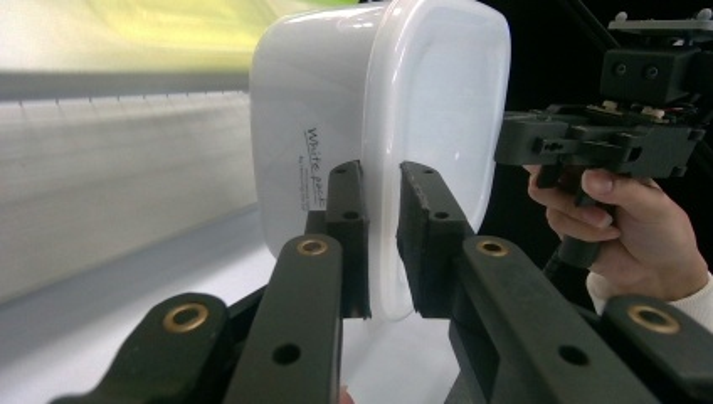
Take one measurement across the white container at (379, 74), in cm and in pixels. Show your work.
Actual size ≈ 12.6 cm
Edges: (254, 159), (491, 159)
Size in the image = 491 − 254 = 237 px
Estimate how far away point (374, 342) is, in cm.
41.2
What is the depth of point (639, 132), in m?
0.192
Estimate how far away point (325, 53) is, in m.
0.138
